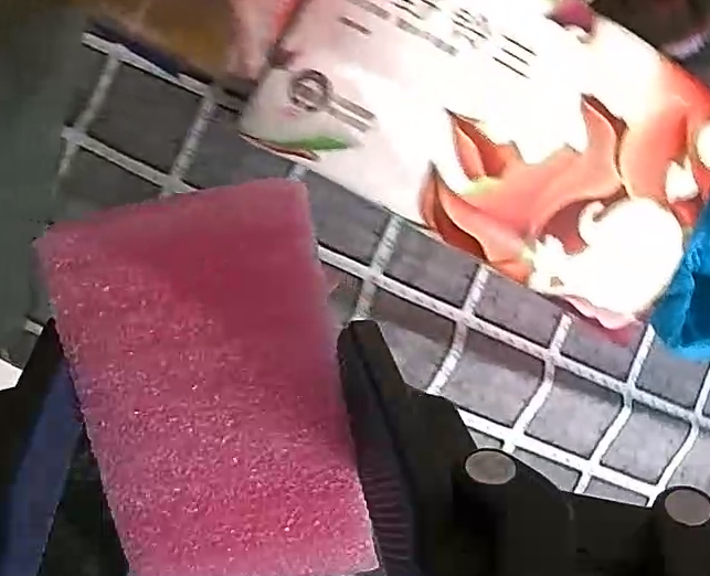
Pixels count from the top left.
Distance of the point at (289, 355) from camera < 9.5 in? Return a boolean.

True

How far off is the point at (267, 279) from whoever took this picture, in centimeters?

10.6 cm

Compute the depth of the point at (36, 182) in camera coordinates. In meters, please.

0.225 m

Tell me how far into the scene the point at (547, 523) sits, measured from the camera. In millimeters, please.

74 mm

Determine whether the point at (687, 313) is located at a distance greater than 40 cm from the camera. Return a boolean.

False

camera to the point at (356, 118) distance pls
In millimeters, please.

196 mm

